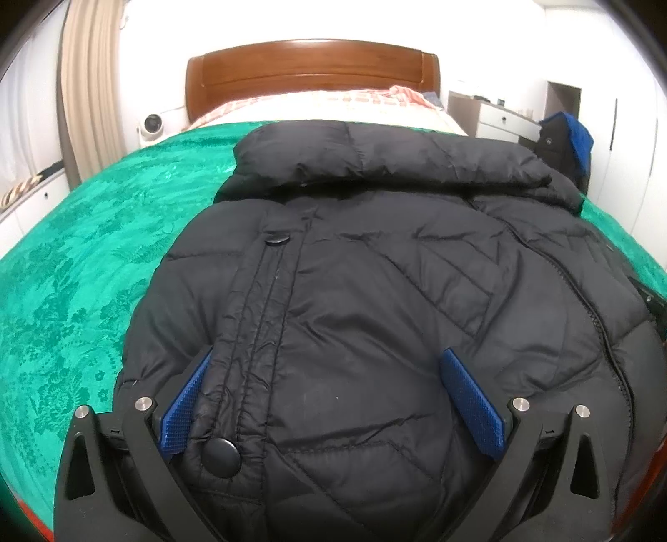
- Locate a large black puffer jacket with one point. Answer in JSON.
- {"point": [375, 292]}
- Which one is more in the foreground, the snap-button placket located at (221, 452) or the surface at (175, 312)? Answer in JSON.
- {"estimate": "snap-button placket located at (221, 452)"}
